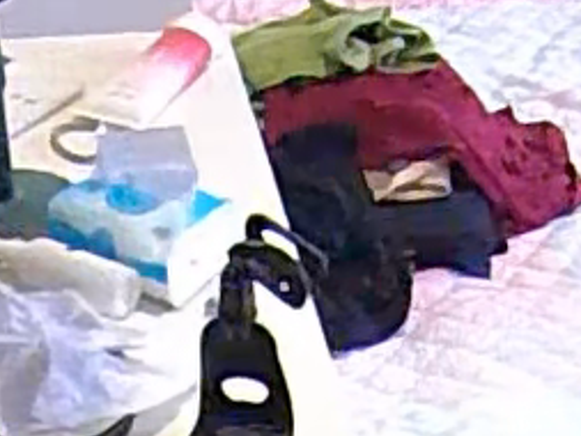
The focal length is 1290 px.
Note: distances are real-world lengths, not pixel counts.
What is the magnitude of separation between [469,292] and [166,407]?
60.3cm

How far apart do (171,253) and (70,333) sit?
0.333 feet

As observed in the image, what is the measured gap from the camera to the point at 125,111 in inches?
48.41

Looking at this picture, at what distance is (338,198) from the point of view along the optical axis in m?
1.451

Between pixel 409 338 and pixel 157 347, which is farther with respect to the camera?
pixel 409 338

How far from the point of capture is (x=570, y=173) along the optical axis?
62.89 inches

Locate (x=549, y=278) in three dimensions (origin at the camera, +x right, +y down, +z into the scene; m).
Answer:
(0.290, 0.068, 1.436)

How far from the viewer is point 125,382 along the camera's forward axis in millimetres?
874

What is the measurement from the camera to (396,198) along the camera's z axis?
1.460 meters

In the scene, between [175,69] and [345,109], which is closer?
[175,69]

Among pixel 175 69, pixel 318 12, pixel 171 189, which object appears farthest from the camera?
pixel 318 12

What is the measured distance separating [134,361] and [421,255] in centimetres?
60.6

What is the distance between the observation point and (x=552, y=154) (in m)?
1.619

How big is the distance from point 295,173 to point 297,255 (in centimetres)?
75.1

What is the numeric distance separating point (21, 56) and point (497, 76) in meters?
0.772

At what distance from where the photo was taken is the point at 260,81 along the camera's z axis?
158.7 cm

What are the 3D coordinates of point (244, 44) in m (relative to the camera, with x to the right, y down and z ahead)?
(-0.057, -0.217, 1.620)

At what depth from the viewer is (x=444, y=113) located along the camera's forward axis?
4.938 ft

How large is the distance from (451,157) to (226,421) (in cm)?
68.2

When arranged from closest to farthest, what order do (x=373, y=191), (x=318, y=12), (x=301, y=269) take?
(x=301, y=269) < (x=373, y=191) < (x=318, y=12)

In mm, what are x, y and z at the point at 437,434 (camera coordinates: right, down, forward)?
(142, 209, 1241)

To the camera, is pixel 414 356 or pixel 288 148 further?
pixel 288 148

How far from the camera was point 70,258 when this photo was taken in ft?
3.270
